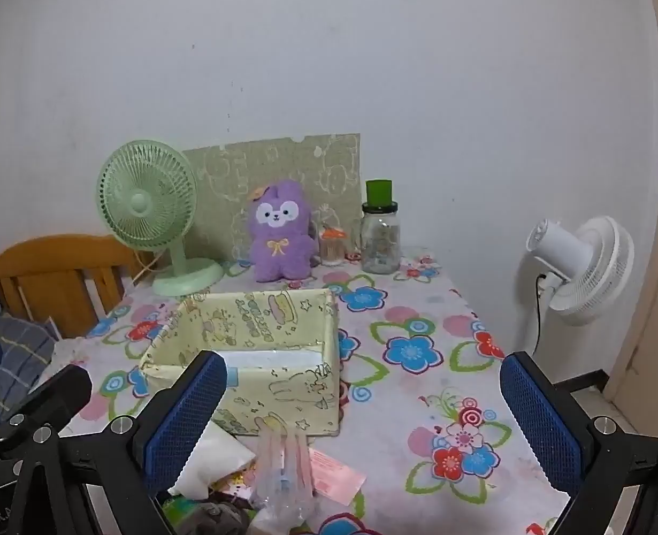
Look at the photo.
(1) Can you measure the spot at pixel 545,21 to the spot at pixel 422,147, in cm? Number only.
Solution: 53.4
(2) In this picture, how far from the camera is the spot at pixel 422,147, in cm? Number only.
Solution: 70.6
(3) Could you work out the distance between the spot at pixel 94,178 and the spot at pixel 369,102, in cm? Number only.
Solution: 75.4
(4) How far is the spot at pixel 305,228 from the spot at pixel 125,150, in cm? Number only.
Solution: 40.1
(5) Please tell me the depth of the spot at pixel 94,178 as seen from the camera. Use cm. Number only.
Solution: 71.8
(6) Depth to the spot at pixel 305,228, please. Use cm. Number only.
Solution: 68.7
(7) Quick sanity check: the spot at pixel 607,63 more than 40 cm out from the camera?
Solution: yes
